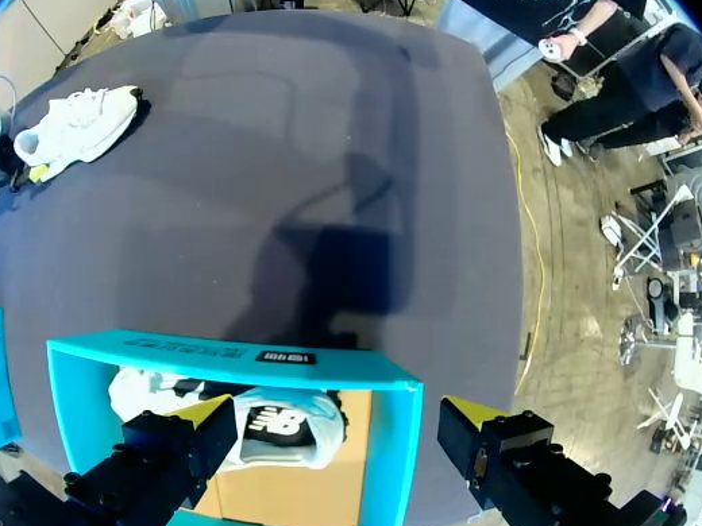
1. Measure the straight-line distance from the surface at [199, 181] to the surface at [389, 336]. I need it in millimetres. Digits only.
327
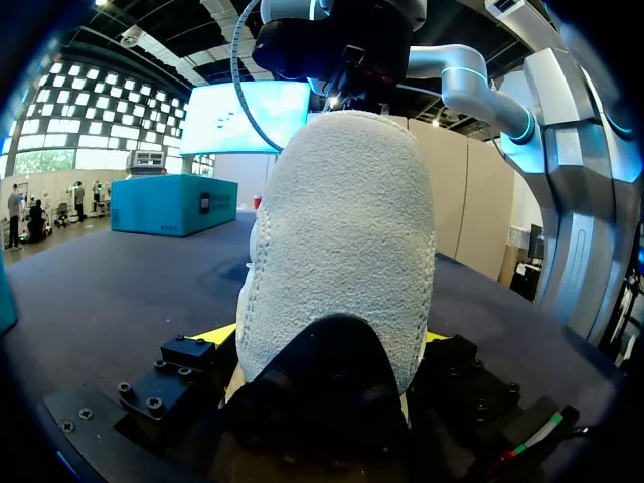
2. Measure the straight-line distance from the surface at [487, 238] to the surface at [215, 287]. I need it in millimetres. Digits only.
2884
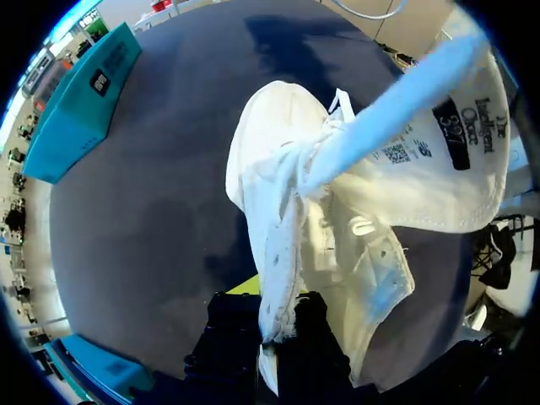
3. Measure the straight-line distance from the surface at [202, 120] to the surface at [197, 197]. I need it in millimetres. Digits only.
105
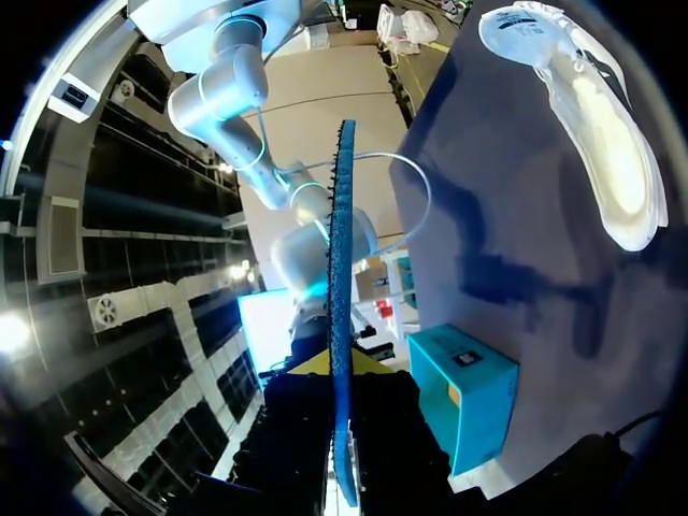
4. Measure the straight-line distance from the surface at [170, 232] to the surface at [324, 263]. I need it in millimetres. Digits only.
5288
